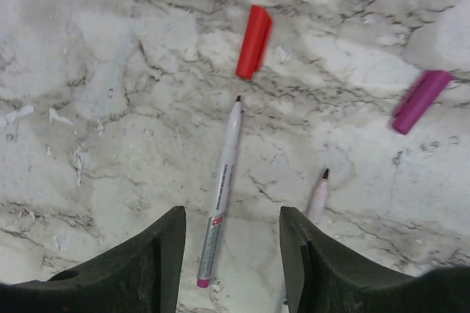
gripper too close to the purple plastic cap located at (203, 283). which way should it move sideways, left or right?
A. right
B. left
A

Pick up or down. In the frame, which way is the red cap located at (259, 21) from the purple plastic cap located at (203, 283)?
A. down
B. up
B

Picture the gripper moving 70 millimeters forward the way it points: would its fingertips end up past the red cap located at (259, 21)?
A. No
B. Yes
A

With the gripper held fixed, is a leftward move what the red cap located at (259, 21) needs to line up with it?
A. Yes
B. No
A

